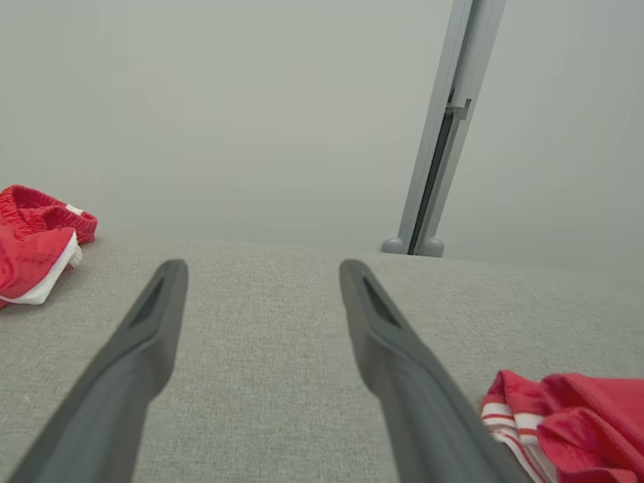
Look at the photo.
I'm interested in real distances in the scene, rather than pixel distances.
Operator: How distant is the spot at (188,191) from the spot at (35,154)? No need to be exact.
Robot: Looks like 283 mm.
Operator: How distant is the spot at (512,15) from the spot at (143,132)? No need to be exact.
Robot: Looks like 631 mm.
Operator: How distant is the spot at (213,50) from the spot at (81,352)? No need to be exact.
Robot: Looks like 532 mm.
Operator: For this image, determine the depth of the spot at (143,132). No need to be exact.
Robot: Looks like 670 mm.
Operator: What's farther from the viewpoint: the spot at (213,50) or the spot at (81,352)?
Robot: My answer is the spot at (213,50).
Operator: Estimate depth: the spot at (188,191). No need to be exact.
Robot: The camera is 726 mm from the spot at (188,191).
Operator: How far into the scene is the spot at (512,15), counting from the camera? No need to be exact.
Robot: I'd say 658 mm.
Operator: Compute the depth of the spot at (131,9) in camera coordinates. No need to be exact.
Robot: Its depth is about 585 mm.
